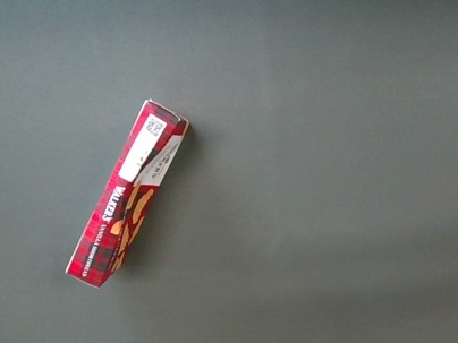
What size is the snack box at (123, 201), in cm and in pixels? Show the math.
Actual span ≈ 21.1 cm
Edge pixels: (85, 281), (168, 110)
Span in pixels = √((168 - 85)² + (281 - 110)²) = 190 px
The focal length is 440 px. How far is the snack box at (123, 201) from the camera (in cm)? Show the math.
Distance = focal length · actual span / span in pixels = 440 · 21.1 / 190 = 48.9 cm
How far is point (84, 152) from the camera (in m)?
0.556
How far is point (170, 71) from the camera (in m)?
0.541
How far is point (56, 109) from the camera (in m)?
0.548
